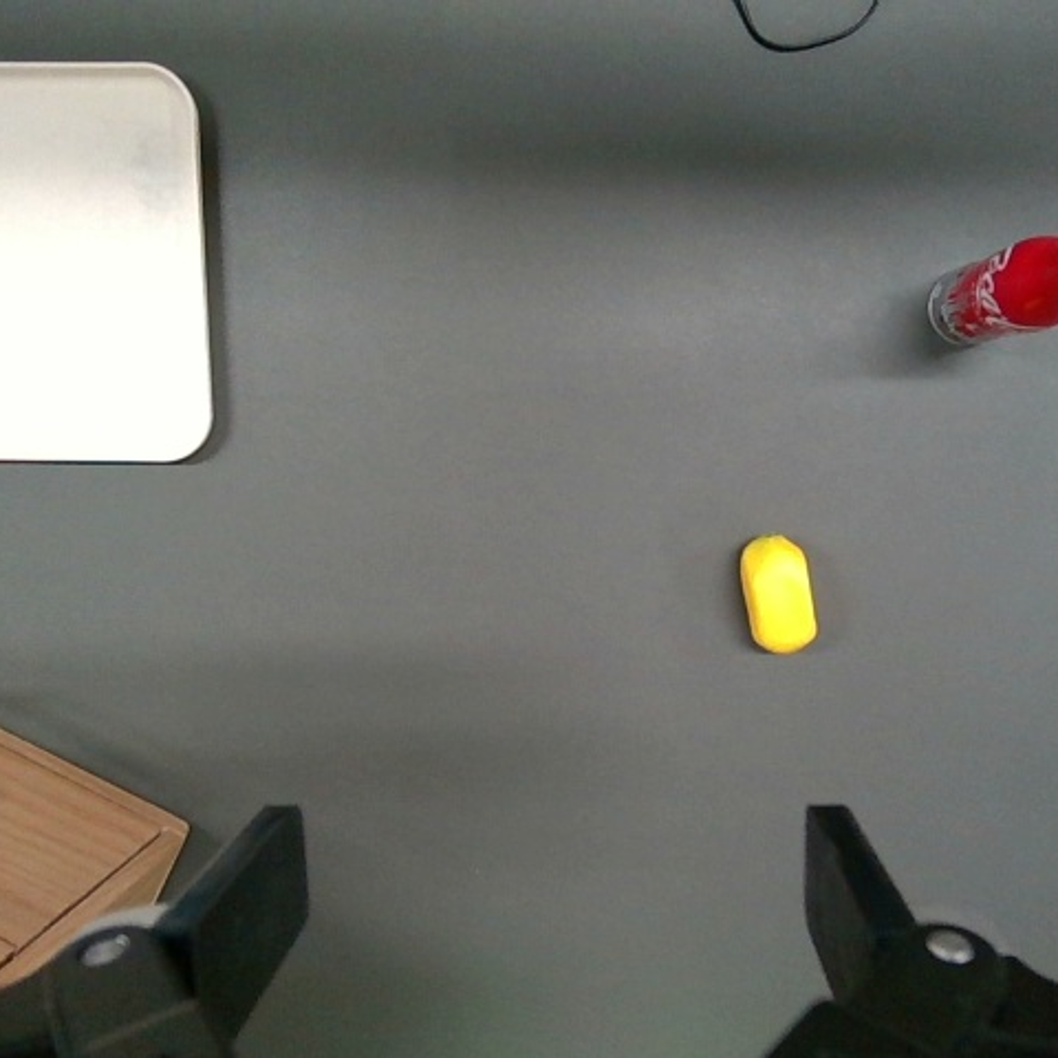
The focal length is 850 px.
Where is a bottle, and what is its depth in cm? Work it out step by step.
Pixel: (1032, 285)
Endpoints: (1025, 239), (1047, 326)
Apparent span = √((1047 − 1025)² + (326 − 239)²) = 90 px
Physical span ≈ 5.0 cm
Distance from the camera = focal length × physical span ÷ apparent span = 850 × 5.0 ÷ 90 = 47.2 cm
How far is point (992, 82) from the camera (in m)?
0.56
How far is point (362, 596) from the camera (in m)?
0.61
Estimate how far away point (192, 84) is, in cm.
57.1
